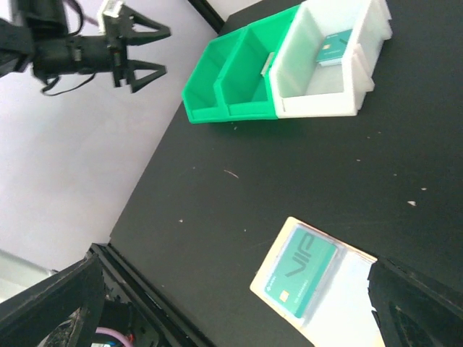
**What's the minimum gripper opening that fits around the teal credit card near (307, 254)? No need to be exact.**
5 centimeters

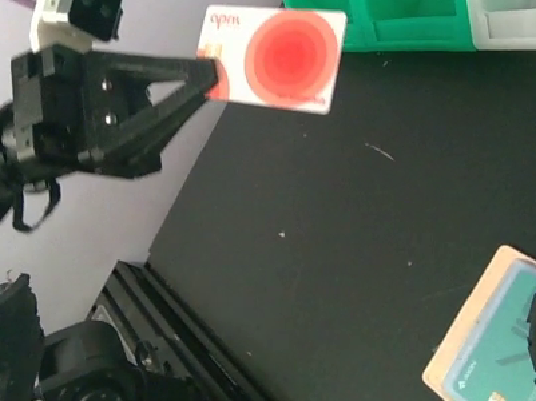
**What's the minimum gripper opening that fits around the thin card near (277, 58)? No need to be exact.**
5 centimeters

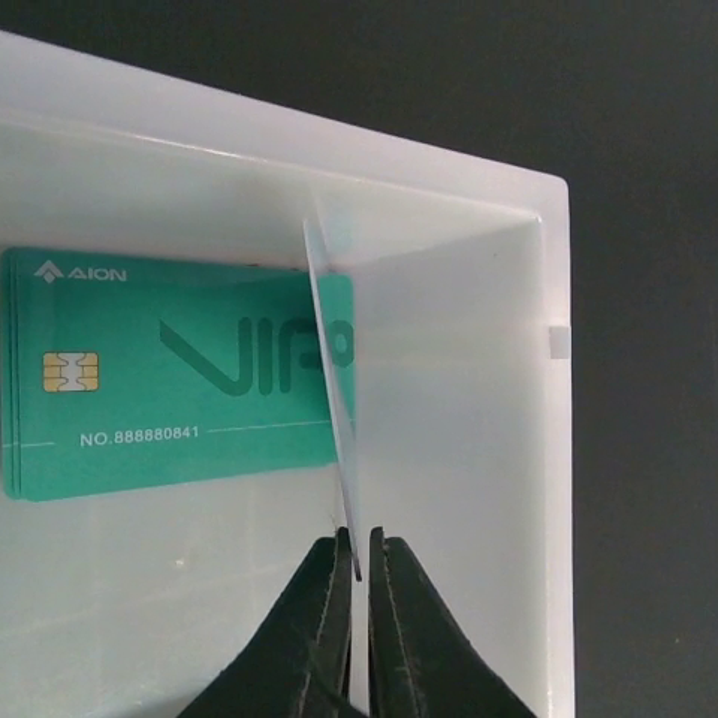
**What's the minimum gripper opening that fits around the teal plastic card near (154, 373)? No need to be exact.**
5 centimeters

